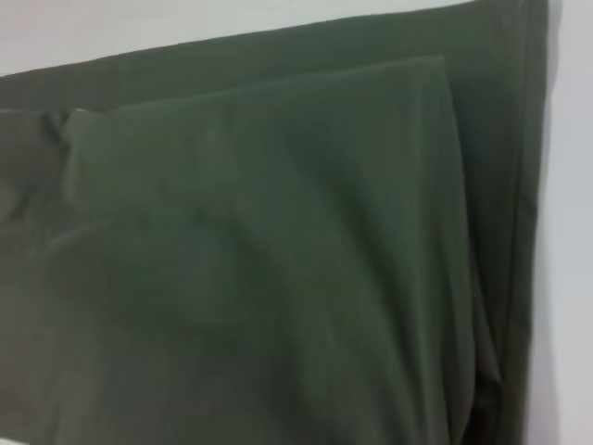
**What's the z-distance of pixel column 214, row 29 from the camera?
(a) 700 mm
(b) 388 mm**
b

**Which is farther away in this picture, pixel column 110, row 44 or pixel column 304, row 26?
(a) pixel column 304, row 26
(b) pixel column 110, row 44**
b

**Quick one: depth of pixel column 94, row 19?
(a) 177 mm
(b) 454 mm
(c) 111 mm
(d) 284 mm**
b

**Tell me the distance from the camera to pixel column 56, row 120.
(a) 408 mm
(b) 891 mm
(c) 603 mm
(d) 276 mm**
a

**From the camera's point of view, is pixel column 242, row 50 or pixel column 26, row 104 farther away?
(a) pixel column 26, row 104
(b) pixel column 242, row 50**
a

